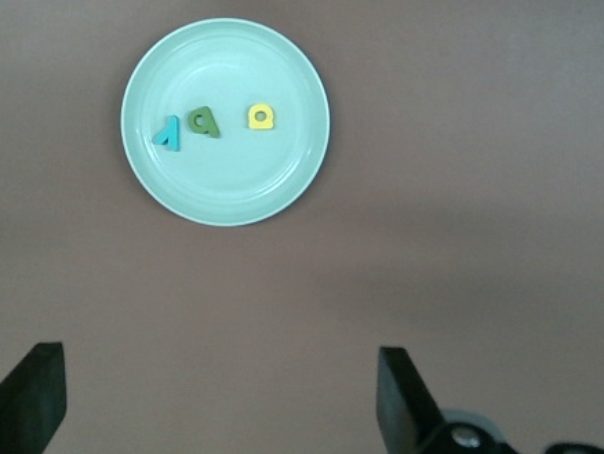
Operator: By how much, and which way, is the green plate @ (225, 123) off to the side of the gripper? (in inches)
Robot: From here, 0.8 inches left.
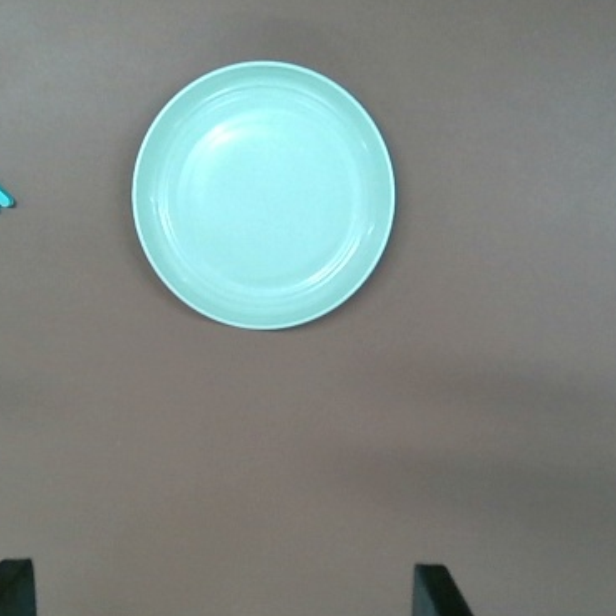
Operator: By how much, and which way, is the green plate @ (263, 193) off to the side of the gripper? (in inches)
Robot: From here, 0.3 inches right.
